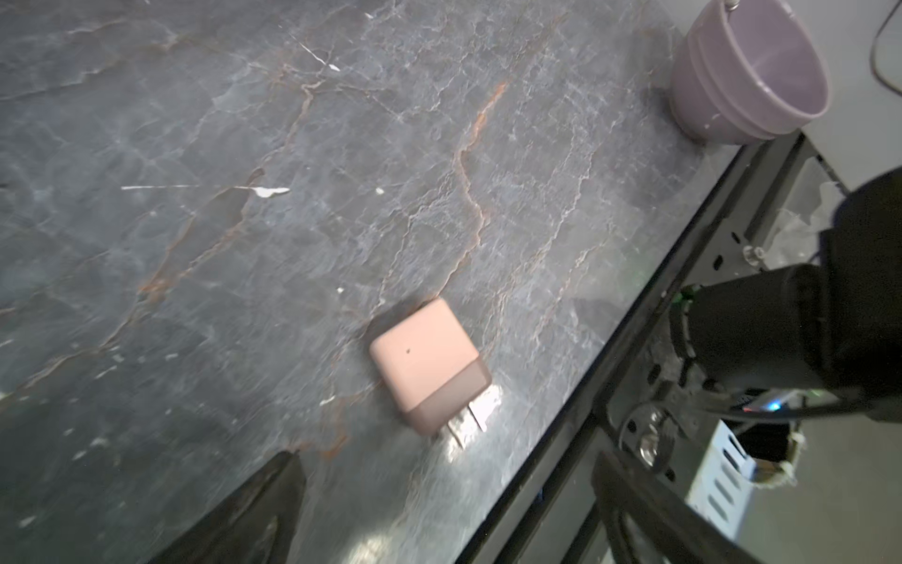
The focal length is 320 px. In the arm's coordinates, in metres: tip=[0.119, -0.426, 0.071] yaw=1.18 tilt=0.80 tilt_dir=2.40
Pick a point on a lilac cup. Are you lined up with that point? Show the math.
Lilac cup: at (751, 73)
Where the gripper would land if it went straight down: (404, 431)
Error right in the picture: about 0.218 m
Error up in the picture: about 0.209 m
Picture right, in the arm's axes = (cos(yaw), sin(yaw)) = (cos(1.18), sin(1.18)) = (0.381, 0.925)
Picture up, in the arm's axes = (-sin(yaw), cos(yaw)) = (-0.925, 0.381)
Move = error right * picture right + error up * picture up = 0.218 * (0.381, 0.925) + 0.209 * (-0.925, 0.381) = (-0.110, 0.281) m
New position = tip + move = (0.119, -0.426) + (-0.110, 0.281) = (0.009, -0.145) m
Length of the move = sqrt((-0.110)^2 + 0.281^2) = 0.302 m
Lined up (within 0.02 m)? 0.302 >= 0.02, so no
